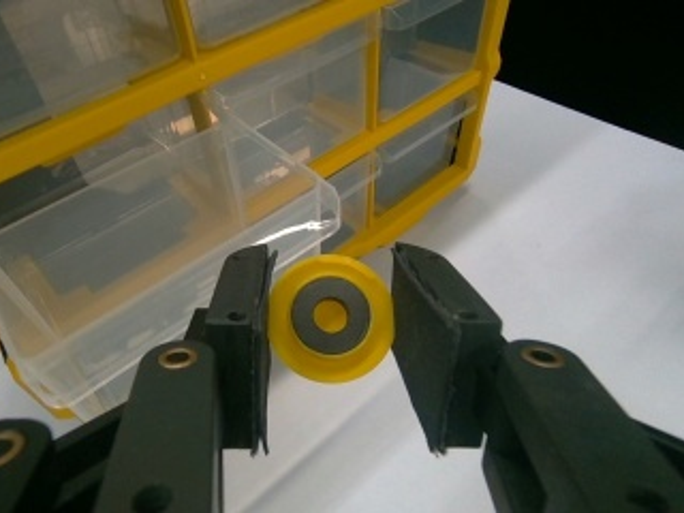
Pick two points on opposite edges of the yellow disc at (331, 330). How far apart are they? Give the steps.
True span: about 2.6 cm
Endpoints: (331, 255), (331, 381)
Apparent span = 381 - 255 = 126 px
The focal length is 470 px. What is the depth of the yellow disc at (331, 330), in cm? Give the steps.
Depth = focal length * true span / apparent span = 470 * 2.6 / 126 = 9.7 cm
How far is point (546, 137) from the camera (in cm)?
49.1
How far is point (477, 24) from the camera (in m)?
0.342
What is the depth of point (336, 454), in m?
0.298
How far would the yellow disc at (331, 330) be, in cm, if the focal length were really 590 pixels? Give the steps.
Depth = focal length * true span / apparent span = 590 * 2.6 / 126 = 12.2 cm
